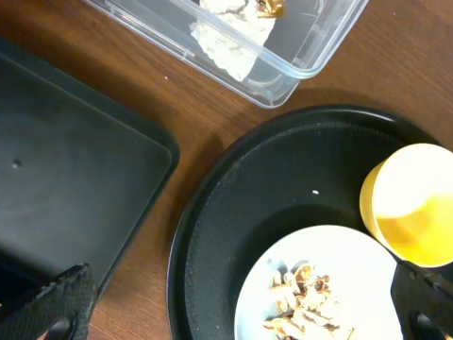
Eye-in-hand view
Depth-wise, along the approach, the flat black tray seen at (29, 190) lies in front of the fingers by 18 centimeters.
To line the gripper up with the flat black tray seen at (29, 190), it needs to move 20 centimeters left.
